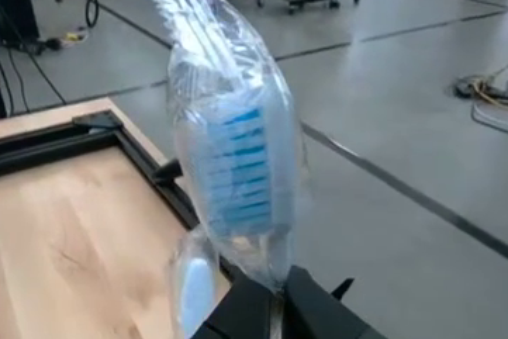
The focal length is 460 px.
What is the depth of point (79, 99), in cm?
297.8
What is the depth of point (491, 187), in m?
2.12
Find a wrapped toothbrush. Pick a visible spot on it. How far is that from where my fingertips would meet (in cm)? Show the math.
Where the fingertips would meet: pixel (274, 285), depth ~ 10.9 cm
Wrapped toothbrush: pixel (228, 165), depth ~ 9.7 cm
Forward = object depth - fingertip depth = 9.7 - 10.9 = -1.2 cm
Right of the fingertips ~ -1.1 cm
Down from the fingertips ~ -2.8 cm
Total distance = sqrt(forward**2 + right**2 + down**2) = sqrt((-1.2)**2 + (-1.1)**2 + (-2.8)**2) = 3.2 cm
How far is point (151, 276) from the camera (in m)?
0.44
